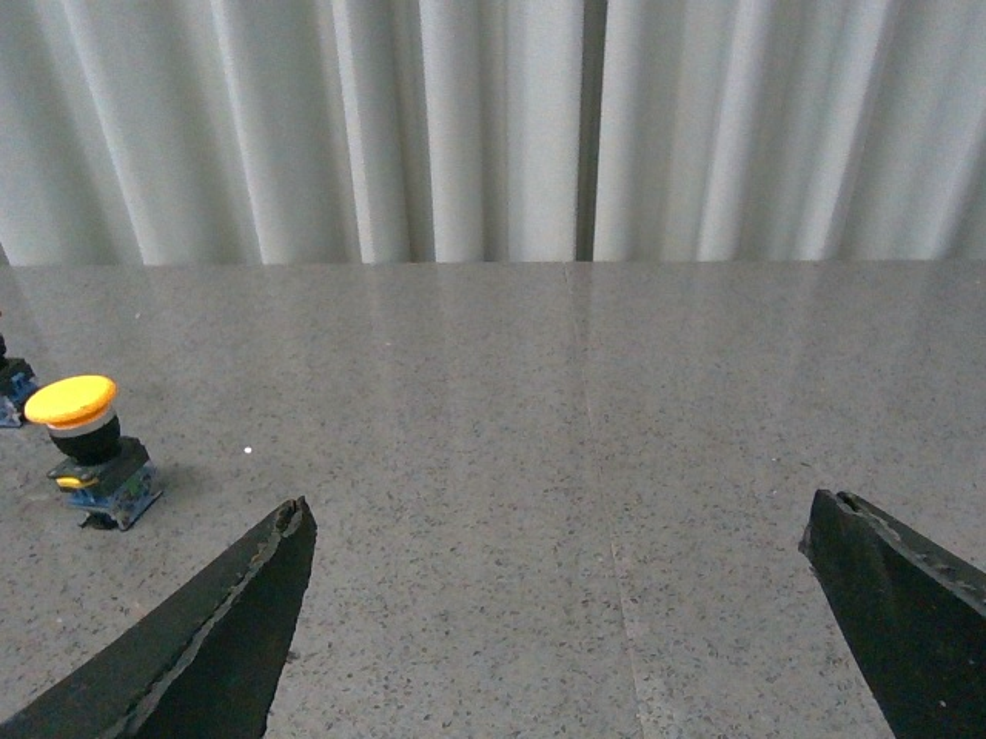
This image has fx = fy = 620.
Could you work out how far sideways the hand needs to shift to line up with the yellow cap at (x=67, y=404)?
My estimate is 210 millimeters to the left.

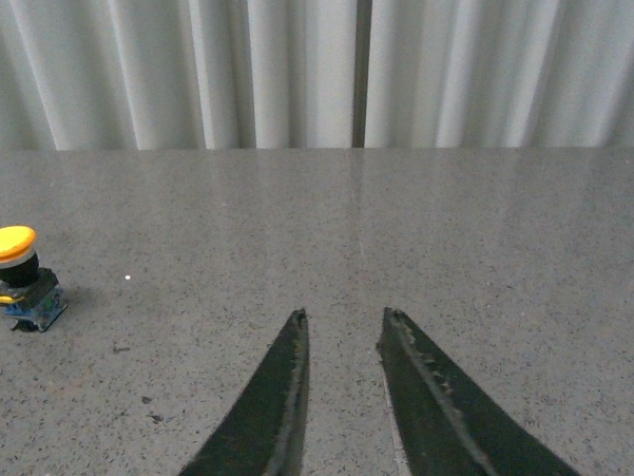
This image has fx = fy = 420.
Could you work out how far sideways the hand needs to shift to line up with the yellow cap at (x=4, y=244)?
My estimate is 210 millimeters to the left.

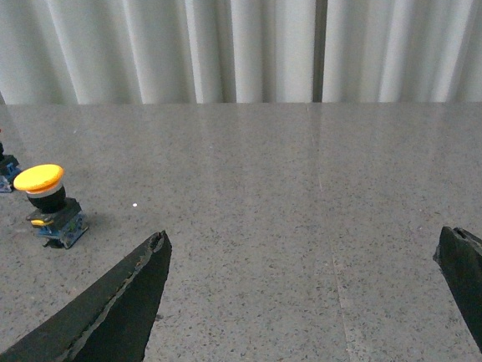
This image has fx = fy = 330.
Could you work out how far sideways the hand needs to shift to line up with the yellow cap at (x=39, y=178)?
My estimate is 209 millimeters to the left.

